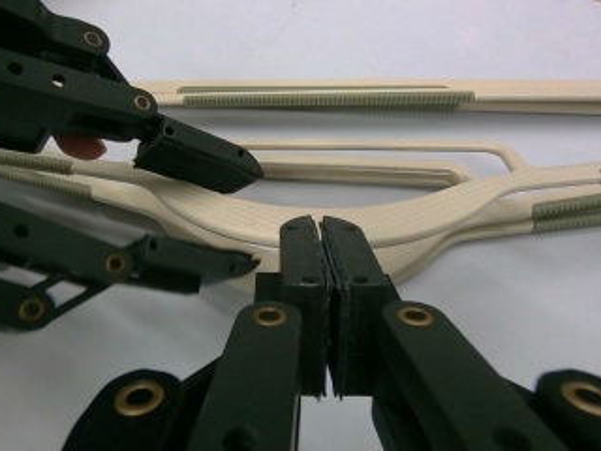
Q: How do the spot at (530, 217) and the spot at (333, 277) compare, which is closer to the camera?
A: The spot at (333, 277) is in front.
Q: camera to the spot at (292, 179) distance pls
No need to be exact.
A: About 206 millimetres from the camera.
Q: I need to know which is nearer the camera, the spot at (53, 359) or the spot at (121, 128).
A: The spot at (121, 128), it seems.
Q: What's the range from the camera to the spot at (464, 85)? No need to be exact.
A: 224 millimetres from the camera.
